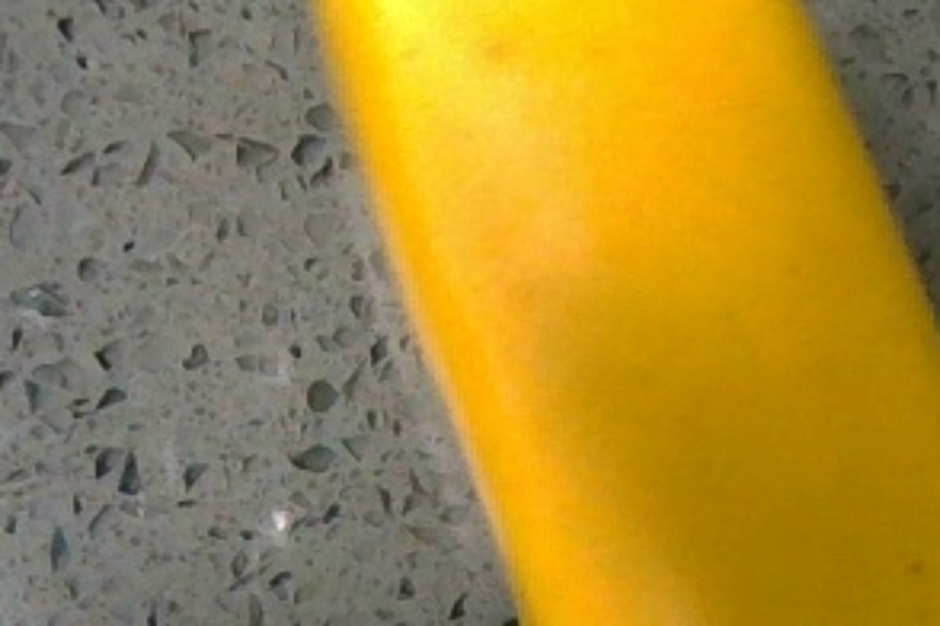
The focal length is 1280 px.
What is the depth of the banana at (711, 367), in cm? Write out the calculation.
Real span: about 3.2 cm
Edges: (463, 442), (928, 303)
Span in pixels = sqrt((928 - 463)^2 + (442 - 303)^2) = 485 px
Depth = focal length * real span / span in pixels = 1280 * 3.2 / 485 = 8.4 cm
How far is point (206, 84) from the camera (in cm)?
11.2
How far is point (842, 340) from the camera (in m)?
0.079
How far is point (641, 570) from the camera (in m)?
0.077
